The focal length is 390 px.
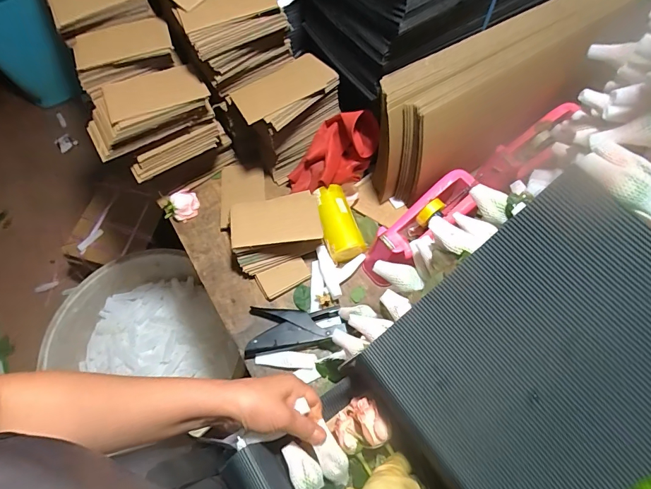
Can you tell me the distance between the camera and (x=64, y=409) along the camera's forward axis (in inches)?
14.30

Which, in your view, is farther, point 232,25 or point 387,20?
point 232,25

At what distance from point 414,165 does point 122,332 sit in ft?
3.403

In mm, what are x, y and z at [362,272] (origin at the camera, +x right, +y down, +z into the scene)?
(61, 46, 646)

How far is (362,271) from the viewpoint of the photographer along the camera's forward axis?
2.123 feet

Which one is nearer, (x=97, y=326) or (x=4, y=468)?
(x=4, y=468)

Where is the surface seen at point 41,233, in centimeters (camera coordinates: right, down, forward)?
(-120.3, -4.6, 166.3)

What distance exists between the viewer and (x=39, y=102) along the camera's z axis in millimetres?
2000

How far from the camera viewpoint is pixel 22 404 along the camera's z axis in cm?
34.9

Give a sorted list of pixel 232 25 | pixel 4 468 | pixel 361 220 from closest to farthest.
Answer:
pixel 4 468
pixel 232 25
pixel 361 220

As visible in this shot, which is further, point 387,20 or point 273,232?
point 273,232

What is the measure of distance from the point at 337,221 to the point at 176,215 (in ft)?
0.950

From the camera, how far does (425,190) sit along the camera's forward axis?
2.106 feet

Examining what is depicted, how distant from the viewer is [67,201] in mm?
1684

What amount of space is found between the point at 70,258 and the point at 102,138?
92.9cm

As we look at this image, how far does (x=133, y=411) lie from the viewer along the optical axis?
15.18 inches

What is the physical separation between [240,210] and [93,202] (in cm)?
93.7

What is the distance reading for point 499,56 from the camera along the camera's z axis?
0.563m

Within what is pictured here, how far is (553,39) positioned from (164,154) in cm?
61.8

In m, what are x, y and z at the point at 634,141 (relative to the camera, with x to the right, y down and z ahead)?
(0.298, -0.099, 0.378)

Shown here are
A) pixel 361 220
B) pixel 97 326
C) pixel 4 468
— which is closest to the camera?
pixel 4 468

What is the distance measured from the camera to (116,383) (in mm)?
394

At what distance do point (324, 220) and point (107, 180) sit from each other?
3.335ft
